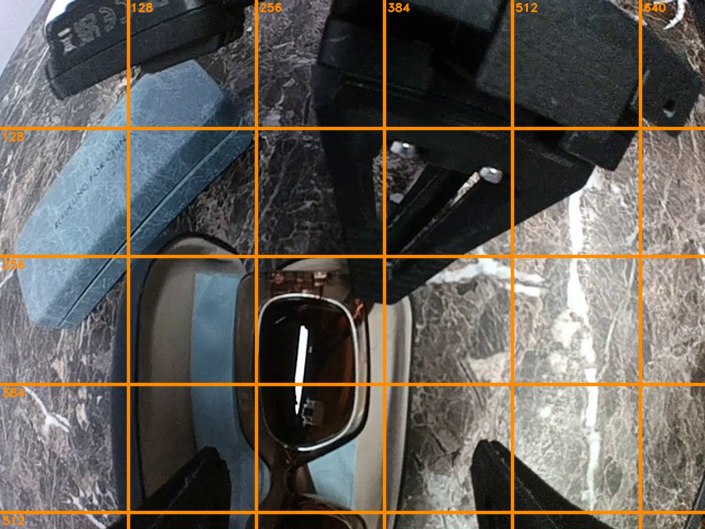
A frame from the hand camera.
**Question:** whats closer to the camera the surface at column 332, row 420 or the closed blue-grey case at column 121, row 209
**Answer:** surface at column 332, row 420

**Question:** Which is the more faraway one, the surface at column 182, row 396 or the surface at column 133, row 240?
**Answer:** surface at column 133, row 240

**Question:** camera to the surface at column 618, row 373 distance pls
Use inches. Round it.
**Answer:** 5

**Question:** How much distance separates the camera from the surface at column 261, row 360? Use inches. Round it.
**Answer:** 5

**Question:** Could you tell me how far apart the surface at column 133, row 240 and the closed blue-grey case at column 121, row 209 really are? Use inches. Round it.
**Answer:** 1

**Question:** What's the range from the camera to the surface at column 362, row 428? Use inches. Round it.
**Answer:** 5

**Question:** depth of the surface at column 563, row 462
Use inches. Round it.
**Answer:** 5

